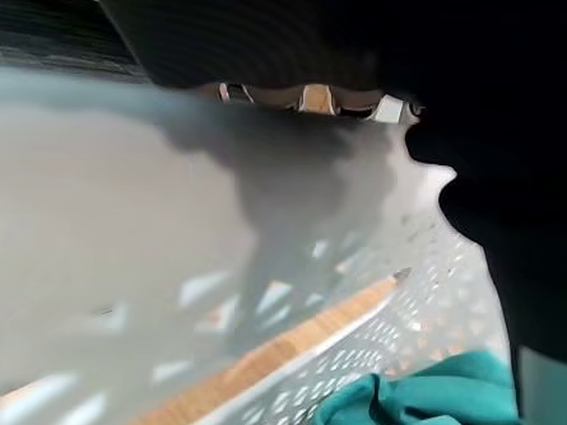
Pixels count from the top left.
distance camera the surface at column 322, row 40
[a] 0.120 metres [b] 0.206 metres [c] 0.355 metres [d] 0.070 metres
d
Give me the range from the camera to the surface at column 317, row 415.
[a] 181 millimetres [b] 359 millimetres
a
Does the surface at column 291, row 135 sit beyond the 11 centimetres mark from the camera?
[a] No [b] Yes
a
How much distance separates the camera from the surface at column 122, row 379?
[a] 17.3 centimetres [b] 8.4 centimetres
b
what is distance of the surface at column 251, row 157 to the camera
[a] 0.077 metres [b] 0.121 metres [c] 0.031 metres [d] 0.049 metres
a
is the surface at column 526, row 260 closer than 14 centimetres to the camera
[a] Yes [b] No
a
